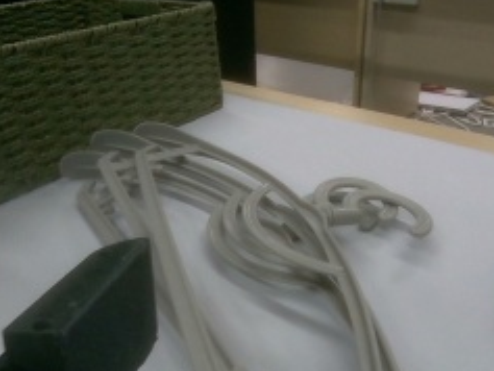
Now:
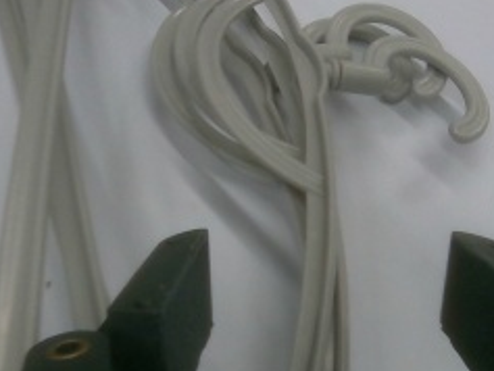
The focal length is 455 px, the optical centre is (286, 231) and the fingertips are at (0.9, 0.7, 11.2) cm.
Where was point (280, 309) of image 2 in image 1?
[340, 361]
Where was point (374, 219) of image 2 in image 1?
[382, 297]
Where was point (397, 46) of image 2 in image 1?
[359, 196]
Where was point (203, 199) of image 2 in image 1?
[266, 310]
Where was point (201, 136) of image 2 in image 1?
[253, 271]
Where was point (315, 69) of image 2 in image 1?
[317, 216]
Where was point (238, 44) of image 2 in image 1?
[262, 217]
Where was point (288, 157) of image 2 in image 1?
[318, 261]
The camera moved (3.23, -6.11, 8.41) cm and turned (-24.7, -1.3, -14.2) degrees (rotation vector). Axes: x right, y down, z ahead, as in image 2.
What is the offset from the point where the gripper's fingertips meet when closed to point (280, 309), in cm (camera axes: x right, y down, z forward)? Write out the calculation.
Match in image 1: (340, 361)
Lens distortion: small
With the camera's turn undone = (340, 361) rotated by (24.7, 1.3, 14.2) degrees = (340, 173)
Shift in y = 173 − 309 = -136 px
Pixels from centre = 173 − 231 = -58 px
Depth = (focal length × move down − pixels from centre × move ahead) / shift = (455 × (-6.11) − (-58) × 8.41) / (-136) = (-2780.05 − (-487.78)) / (-136) = -2292.27 / (-136) = 16.9 cm
Right of the camera = (x − centre x) × depth / focal length = (280 − 286) × 16.9 / 455 = -0.2 cm
Down from the camera = (y − centre y) × depth / focal length = (309 − 231) × 16.9 / 455 = 2.9 cm
Offset = (right, down, depth) − fingertips = (-0.2, 2.9, 16.9) − (0.9, 0.7, 11.2) = (-1.1, 2.2, 5.7) cm
Between the fingers? no
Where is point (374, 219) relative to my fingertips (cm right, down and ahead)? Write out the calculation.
Match in image 1: (382, 297)
Lens distortion: small
With the camera's turn undone = (382, 297) rotated by (24.7, 1.3, 14.2) degrees = (400, 123)
Shift in y = 123 − 219 = -96 px
Pixels from centre = 123 − 231 = -108 px
Depth = (focal length × move down − pixels from centre × move ahead) / shift = (455 × (-6.11) − (-108) × 8.41) / (-96) = (-2780.05 − (-908.28)) / (-96) = -1871.77 / (-96) = 19.5 cm
Right of the camera = (x − centre x) × depth / focal length = (374 − 286) × 19.5 / 455 = 3.8 cm
Down from the camera = (y − centre y) × depth / focal length = (219 − 231) × 19.5 / 455 = -0.5 cm
Offset = (right, down, depth) − fingertips = (3.8, -0.5, 19.5) − (0.9, 0.7, 11.2) = (2.9, -1.2, 8.3) cm
Between the fingers? no
